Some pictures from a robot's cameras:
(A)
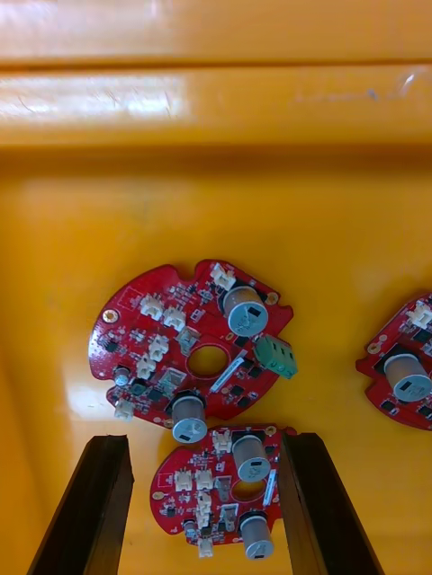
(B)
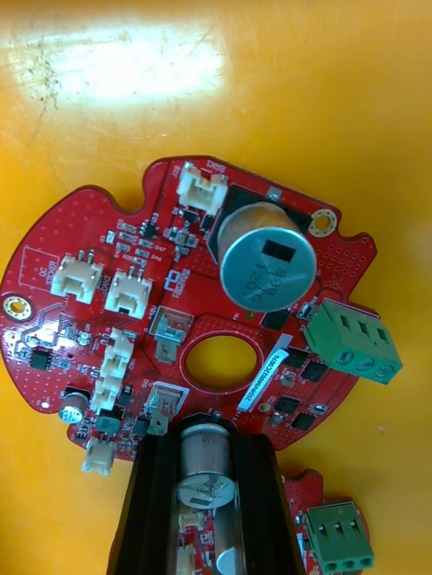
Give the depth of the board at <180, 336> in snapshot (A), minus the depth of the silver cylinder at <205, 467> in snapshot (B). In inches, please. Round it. 3 inches.
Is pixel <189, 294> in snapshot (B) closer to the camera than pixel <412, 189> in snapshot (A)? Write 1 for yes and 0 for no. 1
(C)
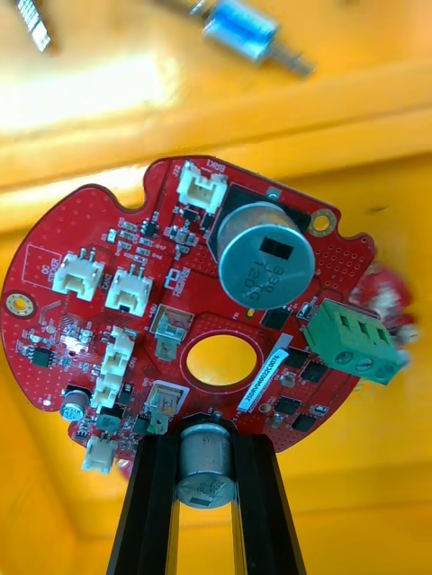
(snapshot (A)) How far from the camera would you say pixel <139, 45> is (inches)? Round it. ~5 inches.
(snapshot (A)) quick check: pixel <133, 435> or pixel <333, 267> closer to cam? Pixel <333, 267>.
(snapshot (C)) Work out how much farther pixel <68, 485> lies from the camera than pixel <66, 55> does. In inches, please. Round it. ~4 inches.
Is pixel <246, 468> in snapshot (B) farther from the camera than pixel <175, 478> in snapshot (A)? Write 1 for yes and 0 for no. 0
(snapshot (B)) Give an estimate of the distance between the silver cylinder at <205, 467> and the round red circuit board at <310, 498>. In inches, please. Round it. ~2 inches.
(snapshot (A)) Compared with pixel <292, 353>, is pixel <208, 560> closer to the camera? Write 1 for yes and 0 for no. 0
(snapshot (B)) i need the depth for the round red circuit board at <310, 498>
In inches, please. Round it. ~4 inches.
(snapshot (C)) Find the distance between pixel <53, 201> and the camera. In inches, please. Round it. ~5 inches.
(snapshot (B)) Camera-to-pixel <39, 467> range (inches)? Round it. ~5 inches.
